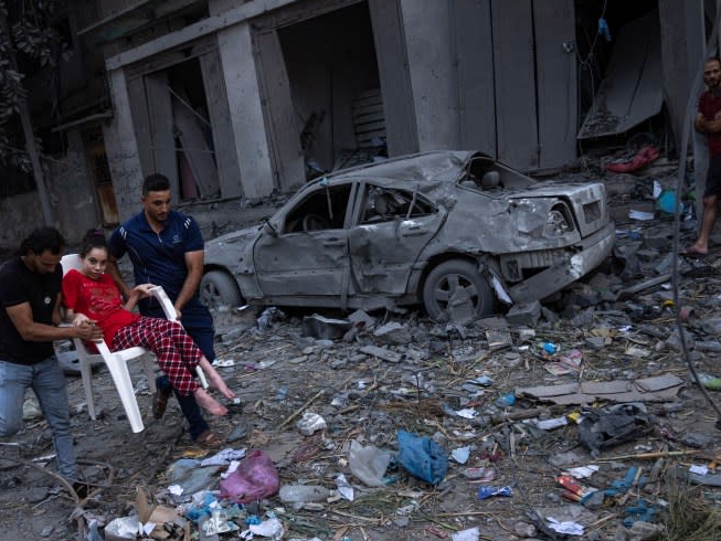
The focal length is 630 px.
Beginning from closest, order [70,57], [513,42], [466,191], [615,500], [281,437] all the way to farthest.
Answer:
[615,500], [281,437], [466,191], [513,42], [70,57]

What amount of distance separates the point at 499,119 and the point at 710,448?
6677 millimetres

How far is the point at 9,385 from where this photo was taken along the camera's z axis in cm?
363

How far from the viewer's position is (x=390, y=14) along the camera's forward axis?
10.0 metres

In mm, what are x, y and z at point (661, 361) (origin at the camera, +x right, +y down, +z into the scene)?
(2178, 665, 4790)

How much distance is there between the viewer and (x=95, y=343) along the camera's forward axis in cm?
405

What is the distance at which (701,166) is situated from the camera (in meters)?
7.02

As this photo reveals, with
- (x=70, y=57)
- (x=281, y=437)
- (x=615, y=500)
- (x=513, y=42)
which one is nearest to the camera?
(x=615, y=500)

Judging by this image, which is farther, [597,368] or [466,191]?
[466,191]

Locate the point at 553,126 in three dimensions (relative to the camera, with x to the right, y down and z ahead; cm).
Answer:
(269, -201, 921)

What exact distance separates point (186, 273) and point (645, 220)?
235 inches

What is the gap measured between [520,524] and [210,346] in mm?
2377

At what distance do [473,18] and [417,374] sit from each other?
20.7 feet

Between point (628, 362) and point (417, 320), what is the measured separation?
2.02m

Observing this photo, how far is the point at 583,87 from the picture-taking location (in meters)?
9.44

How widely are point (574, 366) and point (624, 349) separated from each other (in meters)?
0.49

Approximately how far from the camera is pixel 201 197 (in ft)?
44.6

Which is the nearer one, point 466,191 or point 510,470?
point 510,470

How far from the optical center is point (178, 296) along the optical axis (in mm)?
4283

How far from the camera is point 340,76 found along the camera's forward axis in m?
13.8

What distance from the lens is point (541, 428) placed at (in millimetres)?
3967

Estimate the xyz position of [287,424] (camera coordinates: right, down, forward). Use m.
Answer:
(-0.52, 1.10, 4.49)

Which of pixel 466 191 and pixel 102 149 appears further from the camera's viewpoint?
pixel 102 149
